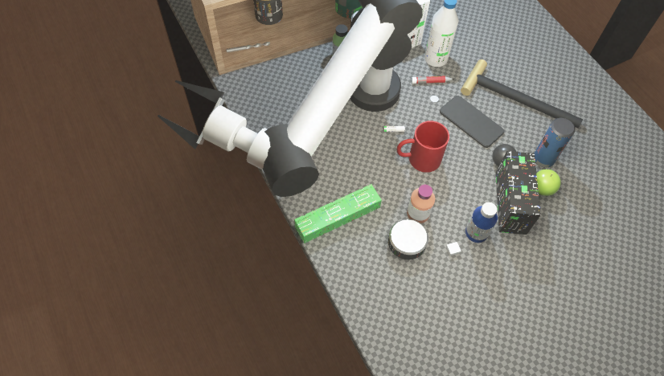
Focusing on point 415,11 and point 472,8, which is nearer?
point 415,11

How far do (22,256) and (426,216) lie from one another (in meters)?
1.641

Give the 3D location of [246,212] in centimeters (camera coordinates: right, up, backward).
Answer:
(-33.5, -9.6, -231.4)

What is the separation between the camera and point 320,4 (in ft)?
5.377

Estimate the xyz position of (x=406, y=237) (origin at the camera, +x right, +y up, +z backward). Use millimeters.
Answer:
(160, -106, -1271)

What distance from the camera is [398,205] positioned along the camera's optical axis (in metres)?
1.349

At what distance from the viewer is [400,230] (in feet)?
4.197

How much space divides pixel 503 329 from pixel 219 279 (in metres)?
1.231

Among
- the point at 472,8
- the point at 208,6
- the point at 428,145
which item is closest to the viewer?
the point at 208,6

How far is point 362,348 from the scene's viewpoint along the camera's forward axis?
1.186 meters

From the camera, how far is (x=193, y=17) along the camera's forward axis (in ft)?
5.341

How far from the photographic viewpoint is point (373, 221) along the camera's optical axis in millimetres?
1328

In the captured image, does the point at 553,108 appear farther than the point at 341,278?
Yes

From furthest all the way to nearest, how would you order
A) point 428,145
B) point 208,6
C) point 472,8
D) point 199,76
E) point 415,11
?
point 199,76
point 472,8
point 428,145
point 208,6
point 415,11

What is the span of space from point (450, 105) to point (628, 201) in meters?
0.470

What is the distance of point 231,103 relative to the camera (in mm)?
1484

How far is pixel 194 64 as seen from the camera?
2.107 metres

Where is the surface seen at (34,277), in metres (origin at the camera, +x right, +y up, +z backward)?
(-1.086, -0.328, -2.163)

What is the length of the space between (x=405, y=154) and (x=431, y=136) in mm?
76

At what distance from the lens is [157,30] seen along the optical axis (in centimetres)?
277.9

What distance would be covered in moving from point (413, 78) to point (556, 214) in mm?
487

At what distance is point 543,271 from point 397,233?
0.327 m
